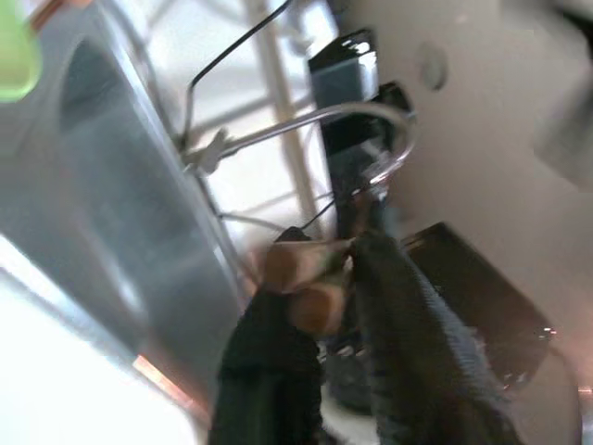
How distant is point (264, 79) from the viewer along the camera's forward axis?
1.942 feet

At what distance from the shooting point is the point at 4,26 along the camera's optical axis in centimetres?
14.5

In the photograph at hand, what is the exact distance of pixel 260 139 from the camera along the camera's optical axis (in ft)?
1.909

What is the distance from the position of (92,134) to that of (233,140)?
0.656 feet

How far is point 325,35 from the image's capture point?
1.736ft

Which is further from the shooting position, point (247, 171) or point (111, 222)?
point (247, 171)

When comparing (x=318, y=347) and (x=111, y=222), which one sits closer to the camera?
(x=318, y=347)

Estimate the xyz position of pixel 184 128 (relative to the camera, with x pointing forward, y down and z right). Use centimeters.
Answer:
(56.7, -14.4, -17.4)

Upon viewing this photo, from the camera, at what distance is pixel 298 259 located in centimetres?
7.2

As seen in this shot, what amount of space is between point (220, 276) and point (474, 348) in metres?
0.593

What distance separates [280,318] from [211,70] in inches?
21.84

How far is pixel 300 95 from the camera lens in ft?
1.958

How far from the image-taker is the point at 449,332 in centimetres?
6.4

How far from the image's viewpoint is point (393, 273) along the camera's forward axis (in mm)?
76

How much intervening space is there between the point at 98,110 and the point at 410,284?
450mm

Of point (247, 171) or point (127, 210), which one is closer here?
point (127, 210)

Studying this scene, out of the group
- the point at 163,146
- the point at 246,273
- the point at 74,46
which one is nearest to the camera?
the point at 74,46

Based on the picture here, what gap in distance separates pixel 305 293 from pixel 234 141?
0.532 meters

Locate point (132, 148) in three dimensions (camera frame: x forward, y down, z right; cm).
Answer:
(47.2, -9.4, -21.2)

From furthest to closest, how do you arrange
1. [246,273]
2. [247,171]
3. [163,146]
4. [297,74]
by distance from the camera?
[246,273] > [247,171] > [297,74] > [163,146]

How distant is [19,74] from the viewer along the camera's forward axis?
0.463 ft

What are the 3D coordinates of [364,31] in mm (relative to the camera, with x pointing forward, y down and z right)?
(776, -400, 136)
